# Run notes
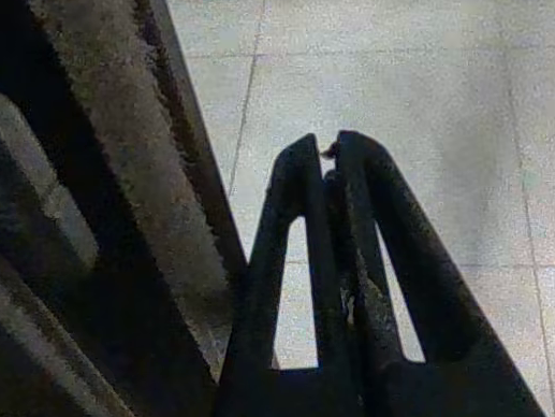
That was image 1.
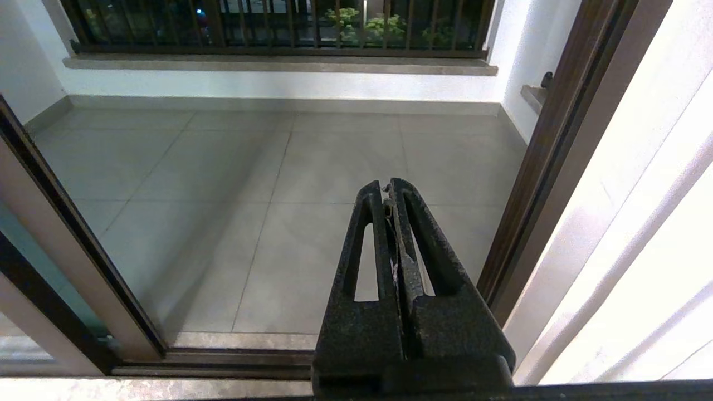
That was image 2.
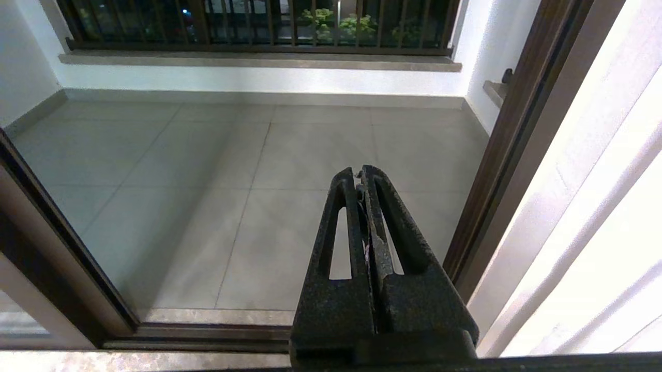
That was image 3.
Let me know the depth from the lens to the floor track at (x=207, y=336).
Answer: 3.3ft
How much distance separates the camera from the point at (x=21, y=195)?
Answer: 2.1ft
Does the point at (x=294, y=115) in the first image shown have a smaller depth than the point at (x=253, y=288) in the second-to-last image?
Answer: nope
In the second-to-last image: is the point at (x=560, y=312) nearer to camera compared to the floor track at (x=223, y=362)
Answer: yep
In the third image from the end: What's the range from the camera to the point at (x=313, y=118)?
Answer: 4.8ft
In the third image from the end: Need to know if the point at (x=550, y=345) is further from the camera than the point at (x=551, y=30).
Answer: nope
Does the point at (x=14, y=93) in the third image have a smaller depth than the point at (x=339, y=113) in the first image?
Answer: nope
